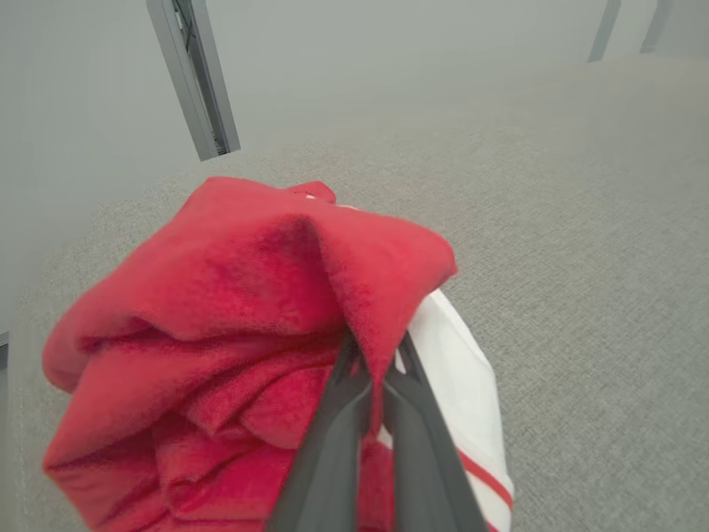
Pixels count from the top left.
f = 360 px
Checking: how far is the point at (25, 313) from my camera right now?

9.1 in or so.

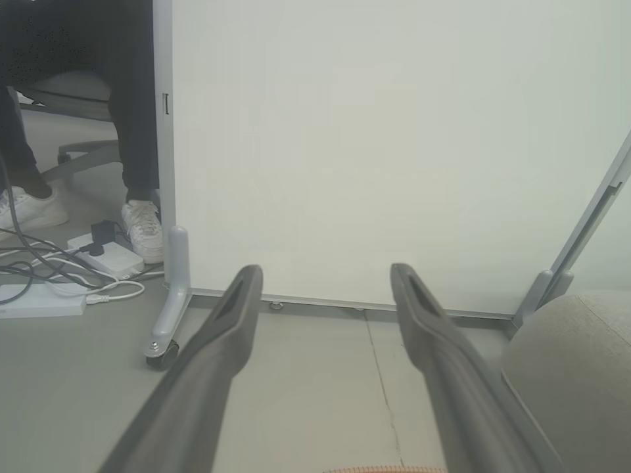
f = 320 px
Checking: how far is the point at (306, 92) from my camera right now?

23.7 in or so.

